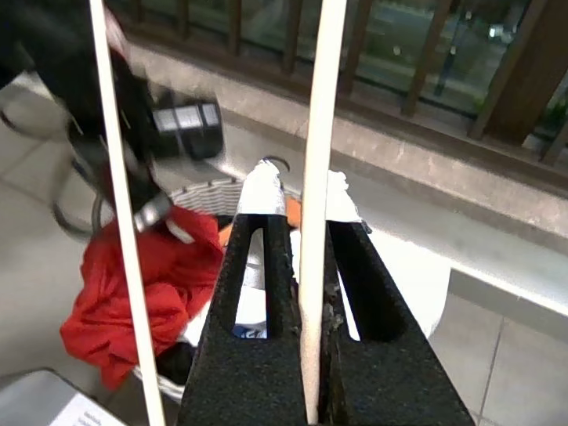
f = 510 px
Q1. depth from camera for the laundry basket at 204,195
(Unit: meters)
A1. 0.819

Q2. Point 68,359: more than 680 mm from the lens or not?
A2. Yep.

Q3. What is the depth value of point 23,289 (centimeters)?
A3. 108.6

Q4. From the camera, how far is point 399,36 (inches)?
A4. 35.3

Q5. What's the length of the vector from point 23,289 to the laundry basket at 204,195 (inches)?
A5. 22.1

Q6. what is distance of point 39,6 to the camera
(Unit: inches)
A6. 13.6

